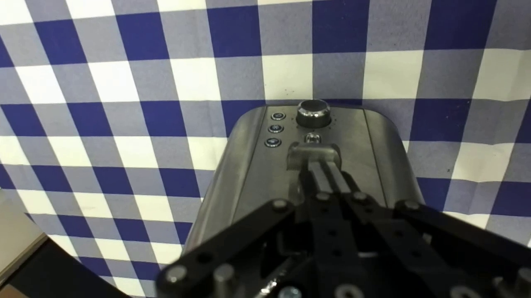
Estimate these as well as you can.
What would you say the width of the knob at 314,118 is (cm)? A rough figure will do. Close to 2 cm.
How far from the blue-lit button at 274,142 is the knob at 314,118 (cm)? A rough figure will do. Around 3 cm, point to point.
